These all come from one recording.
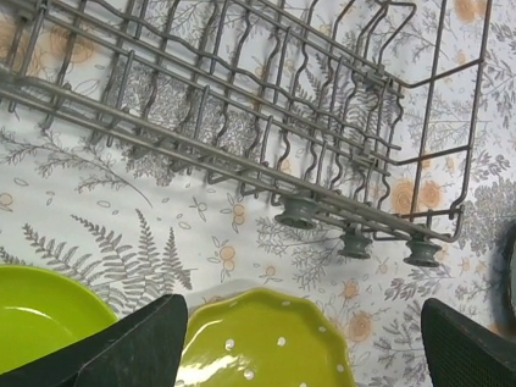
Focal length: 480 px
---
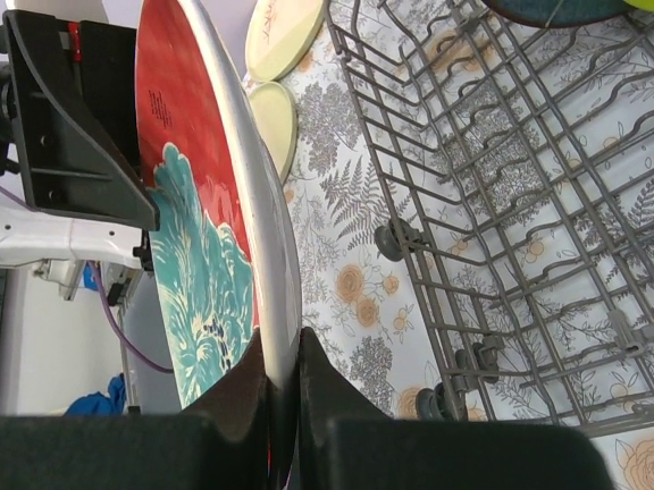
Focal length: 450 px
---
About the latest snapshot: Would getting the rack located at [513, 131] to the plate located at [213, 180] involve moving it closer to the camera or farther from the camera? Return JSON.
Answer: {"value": "closer"}
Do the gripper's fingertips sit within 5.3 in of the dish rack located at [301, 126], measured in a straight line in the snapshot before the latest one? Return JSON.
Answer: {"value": false}
